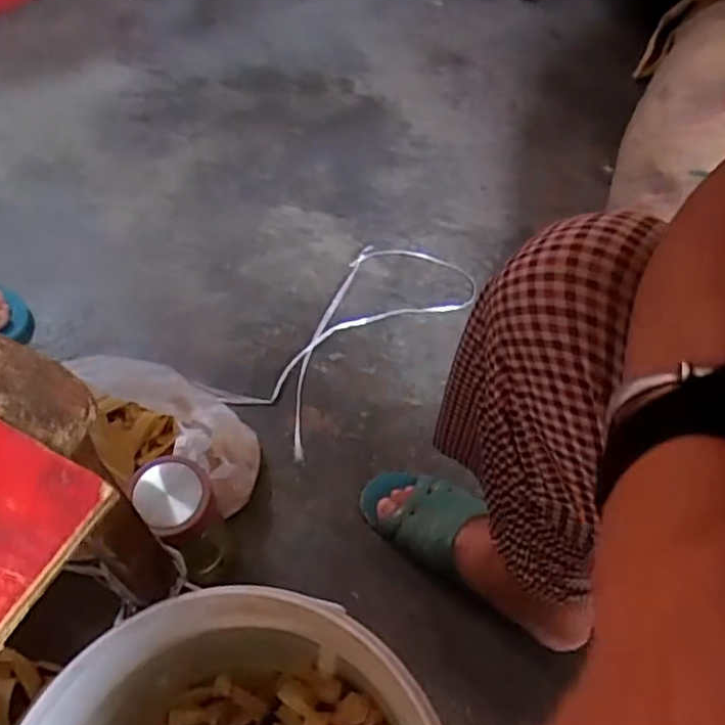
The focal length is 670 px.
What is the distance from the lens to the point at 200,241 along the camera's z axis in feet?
2.970

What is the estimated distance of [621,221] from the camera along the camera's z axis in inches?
13.85

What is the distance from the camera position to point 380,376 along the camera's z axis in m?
0.814

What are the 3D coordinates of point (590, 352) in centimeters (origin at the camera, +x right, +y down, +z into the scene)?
(11.5, -0.5, 34.5)

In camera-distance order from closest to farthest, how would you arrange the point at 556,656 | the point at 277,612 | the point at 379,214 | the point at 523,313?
1. the point at 523,313
2. the point at 277,612
3. the point at 556,656
4. the point at 379,214

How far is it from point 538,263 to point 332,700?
357 millimetres

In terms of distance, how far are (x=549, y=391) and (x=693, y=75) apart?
28.00 inches

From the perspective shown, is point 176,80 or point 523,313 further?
point 176,80

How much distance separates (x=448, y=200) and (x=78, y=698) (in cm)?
78.0

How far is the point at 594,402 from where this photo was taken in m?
0.349

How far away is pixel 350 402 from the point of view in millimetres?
790

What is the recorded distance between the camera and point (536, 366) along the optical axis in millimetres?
366

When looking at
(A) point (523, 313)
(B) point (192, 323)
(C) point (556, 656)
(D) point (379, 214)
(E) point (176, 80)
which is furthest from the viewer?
(E) point (176, 80)

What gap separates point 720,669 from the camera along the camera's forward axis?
0.153 m

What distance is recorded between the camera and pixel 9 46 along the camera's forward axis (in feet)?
3.968

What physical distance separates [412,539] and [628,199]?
1.658 ft

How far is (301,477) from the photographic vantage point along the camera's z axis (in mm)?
736

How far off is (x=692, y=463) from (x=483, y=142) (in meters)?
0.949

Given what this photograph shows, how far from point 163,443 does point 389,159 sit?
1.852 ft

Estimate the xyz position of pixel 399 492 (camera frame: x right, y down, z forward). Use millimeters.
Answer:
(39, 137, 717)

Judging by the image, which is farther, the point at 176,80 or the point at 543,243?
the point at 176,80

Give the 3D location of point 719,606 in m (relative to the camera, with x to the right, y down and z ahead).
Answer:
(0.085, 0.058, 0.166)
